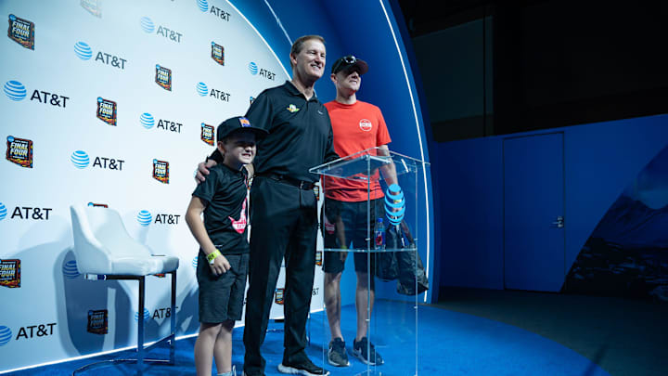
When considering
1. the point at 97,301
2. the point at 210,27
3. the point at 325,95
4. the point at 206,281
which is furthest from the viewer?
the point at 325,95

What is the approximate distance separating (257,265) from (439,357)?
1463 millimetres

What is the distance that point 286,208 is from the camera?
2.22m

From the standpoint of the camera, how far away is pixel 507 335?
3623mm

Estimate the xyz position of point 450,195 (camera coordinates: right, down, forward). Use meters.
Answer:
(1.99, 0.13, 7.46)

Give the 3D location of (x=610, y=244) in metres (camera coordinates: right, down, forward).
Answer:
(3.83, 0.78, 6.05)

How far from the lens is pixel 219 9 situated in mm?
3850

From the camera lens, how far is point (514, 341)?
3.43m

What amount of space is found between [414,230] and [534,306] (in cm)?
380

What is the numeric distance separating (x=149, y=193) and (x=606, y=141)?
598cm

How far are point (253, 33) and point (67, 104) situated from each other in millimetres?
1907

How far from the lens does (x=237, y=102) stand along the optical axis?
3.99 meters

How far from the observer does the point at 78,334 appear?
9.11 ft

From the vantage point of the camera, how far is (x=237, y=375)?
249 centimetres

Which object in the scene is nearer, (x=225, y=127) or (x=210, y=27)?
(x=225, y=127)

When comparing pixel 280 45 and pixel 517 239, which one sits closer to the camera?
pixel 280 45

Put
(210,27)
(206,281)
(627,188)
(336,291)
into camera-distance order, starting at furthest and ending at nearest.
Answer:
(627,188), (210,27), (336,291), (206,281)

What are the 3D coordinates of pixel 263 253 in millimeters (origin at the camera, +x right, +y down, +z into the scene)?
(-350, 329, 2186)

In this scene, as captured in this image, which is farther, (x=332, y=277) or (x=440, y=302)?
(x=440, y=302)

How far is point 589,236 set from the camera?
244 inches

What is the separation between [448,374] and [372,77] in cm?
318

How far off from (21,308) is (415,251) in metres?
2.29

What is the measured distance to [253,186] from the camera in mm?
2285
